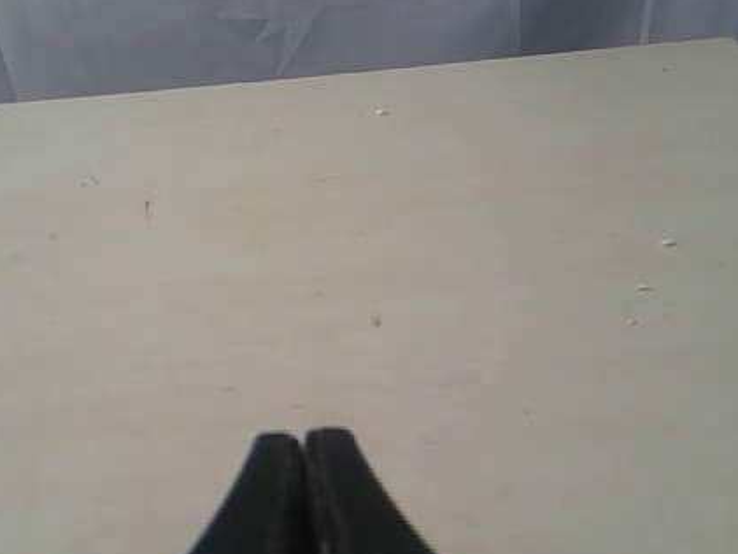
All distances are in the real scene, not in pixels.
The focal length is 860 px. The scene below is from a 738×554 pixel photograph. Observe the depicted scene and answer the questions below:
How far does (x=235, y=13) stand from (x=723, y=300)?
1.739ft

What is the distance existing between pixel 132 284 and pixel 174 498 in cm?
15.1

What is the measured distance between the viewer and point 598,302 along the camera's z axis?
1.383 feet

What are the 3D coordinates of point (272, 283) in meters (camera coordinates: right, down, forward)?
(-0.050, 0.003, 0.444)

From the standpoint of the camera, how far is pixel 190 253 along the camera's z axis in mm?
470

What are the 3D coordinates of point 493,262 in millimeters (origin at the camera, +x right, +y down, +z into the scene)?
(64, -8, 452)

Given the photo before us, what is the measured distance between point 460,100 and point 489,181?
0.397ft

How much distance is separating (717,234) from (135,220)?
1.046 feet

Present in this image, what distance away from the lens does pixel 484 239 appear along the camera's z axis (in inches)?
18.52

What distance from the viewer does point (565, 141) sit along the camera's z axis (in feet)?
1.837

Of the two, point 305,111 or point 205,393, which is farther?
point 305,111

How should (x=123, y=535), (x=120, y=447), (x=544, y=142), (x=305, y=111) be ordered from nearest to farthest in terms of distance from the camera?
(x=123, y=535) → (x=120, y=447) → (x=544, y=142) → (x=305, y=111)

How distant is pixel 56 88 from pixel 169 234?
0.427 metres

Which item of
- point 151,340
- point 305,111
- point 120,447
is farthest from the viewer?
point 305,111

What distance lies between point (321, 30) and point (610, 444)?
0.554 m

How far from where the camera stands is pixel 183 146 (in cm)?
58.2

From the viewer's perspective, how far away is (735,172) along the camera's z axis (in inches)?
20.35

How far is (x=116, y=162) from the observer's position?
1.854ft

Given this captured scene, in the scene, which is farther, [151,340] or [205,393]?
[151,340]

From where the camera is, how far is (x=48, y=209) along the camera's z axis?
1.689 feet

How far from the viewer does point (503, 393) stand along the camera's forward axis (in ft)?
1.221

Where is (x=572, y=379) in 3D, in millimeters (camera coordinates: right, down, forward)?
(86, 44, 379)

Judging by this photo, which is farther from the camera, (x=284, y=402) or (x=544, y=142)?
(x=544, y=142)
